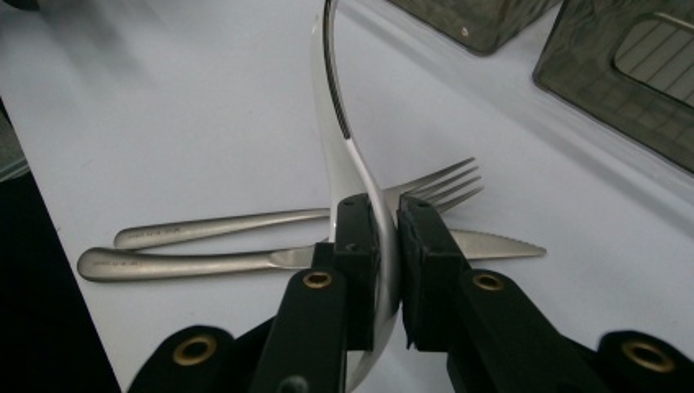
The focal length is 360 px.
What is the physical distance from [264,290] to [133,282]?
0.231 feet

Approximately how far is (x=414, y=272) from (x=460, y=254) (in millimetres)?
11

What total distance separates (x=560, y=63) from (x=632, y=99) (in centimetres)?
3.9

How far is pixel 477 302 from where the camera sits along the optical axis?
0.205ft

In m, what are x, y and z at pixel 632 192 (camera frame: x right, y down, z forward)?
(0.141, -0.002, 0.174)

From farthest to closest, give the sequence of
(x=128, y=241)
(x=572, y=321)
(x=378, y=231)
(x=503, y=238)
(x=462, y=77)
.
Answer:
(x=462, y=77), (x=128, y=241), (x=503, y=238), (x=572, y=321), (x=378, y=231)

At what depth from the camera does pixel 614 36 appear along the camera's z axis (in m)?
0.16

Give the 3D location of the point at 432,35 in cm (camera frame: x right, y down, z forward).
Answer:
(5.9, -11.1, 24.3)

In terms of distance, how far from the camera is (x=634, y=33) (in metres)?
0.16

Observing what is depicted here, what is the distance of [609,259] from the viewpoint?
0.16m

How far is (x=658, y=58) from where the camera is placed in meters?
0.15

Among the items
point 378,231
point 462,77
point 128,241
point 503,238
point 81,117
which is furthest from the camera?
point 81,117

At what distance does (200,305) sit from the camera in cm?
17.1

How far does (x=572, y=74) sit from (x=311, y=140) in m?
0.15

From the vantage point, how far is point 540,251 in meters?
0.16

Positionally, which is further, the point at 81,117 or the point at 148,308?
the point at 81,117

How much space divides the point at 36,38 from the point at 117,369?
29.8 centimetres

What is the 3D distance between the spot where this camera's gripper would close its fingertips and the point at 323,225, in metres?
0.08

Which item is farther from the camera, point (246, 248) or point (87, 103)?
point (87, 103)

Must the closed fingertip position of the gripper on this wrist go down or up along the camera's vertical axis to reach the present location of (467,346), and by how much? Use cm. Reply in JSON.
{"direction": "down", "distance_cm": 2.1}

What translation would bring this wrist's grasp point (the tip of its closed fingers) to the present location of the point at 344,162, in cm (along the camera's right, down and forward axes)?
(-1.0, -1.8, 1.1)

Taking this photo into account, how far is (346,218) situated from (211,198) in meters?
0.13

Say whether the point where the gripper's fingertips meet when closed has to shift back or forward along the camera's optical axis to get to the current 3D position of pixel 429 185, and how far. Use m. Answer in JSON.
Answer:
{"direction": "forward", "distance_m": 0.075}

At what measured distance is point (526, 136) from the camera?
0.20 meters

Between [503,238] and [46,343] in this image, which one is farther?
[46,343]

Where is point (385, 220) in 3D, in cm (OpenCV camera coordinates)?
(1.0, 0.6, 9.6)

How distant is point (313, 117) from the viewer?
22.1cm
